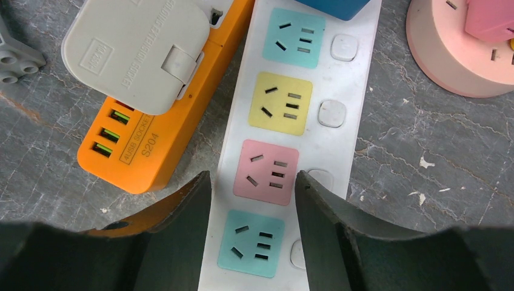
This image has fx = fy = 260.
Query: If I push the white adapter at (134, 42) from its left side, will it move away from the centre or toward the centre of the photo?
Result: toward the centre
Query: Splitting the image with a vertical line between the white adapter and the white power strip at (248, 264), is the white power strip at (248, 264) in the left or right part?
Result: right
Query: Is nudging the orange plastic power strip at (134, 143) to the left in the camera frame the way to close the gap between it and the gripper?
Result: no
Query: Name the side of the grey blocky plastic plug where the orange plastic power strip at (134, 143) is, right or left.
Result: right
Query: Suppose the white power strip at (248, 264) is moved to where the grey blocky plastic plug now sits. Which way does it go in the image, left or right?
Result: left
